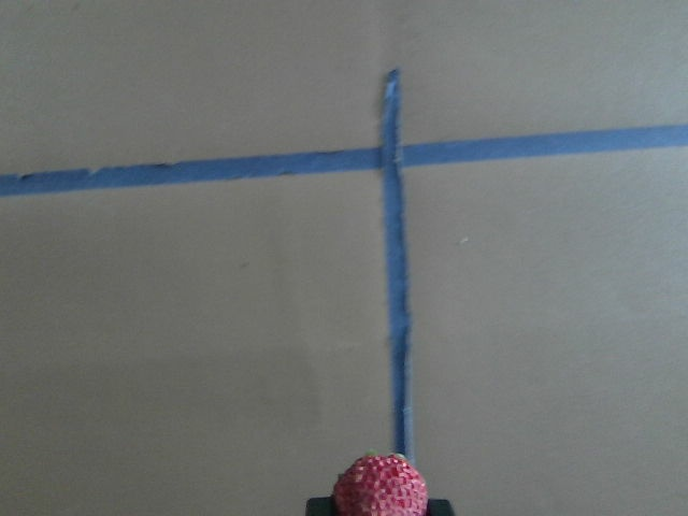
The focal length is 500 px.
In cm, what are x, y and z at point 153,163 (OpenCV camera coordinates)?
(-8.7, -4.4, 22.7)

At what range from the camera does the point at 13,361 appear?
218 mm

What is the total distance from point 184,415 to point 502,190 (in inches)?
6.77

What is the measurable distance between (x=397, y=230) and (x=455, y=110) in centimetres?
6.2

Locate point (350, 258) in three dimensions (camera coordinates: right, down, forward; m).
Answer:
(0.003, -0.001, 0.223)

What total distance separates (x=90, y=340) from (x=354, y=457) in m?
0.12

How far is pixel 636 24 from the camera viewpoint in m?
0.23

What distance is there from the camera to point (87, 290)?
0.725ft

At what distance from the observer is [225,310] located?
220mm

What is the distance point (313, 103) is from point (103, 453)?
179 mm

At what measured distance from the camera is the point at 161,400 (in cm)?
21.6

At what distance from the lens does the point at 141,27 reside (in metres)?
0.23

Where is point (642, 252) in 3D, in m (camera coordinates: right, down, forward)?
(0.134, -0.004, 0.225)

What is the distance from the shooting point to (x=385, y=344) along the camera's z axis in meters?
0.22

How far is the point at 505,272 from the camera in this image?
0.731 feet

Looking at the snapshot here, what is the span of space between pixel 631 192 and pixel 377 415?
152mm

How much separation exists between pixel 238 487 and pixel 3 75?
0.707ft

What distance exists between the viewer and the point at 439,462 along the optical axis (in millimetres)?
215
